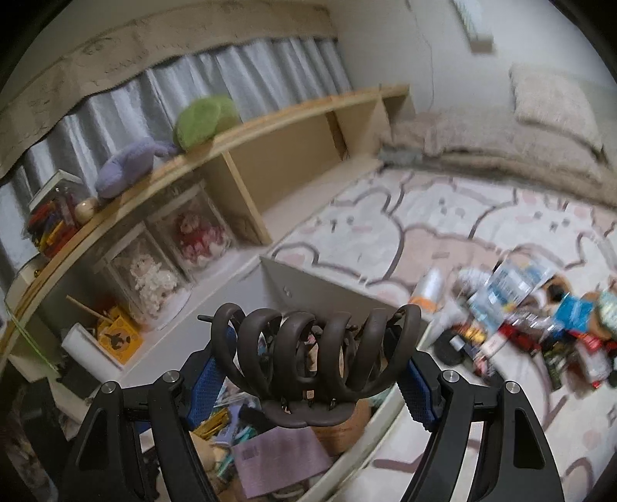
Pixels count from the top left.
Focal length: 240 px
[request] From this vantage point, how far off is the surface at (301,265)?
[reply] 504 mm
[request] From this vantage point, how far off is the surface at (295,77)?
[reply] 809 mm
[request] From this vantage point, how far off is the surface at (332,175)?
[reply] 869 mm
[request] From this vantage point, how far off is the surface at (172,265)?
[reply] 505 mm
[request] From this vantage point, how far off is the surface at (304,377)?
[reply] 88 mm
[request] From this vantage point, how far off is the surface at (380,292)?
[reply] 390 mm
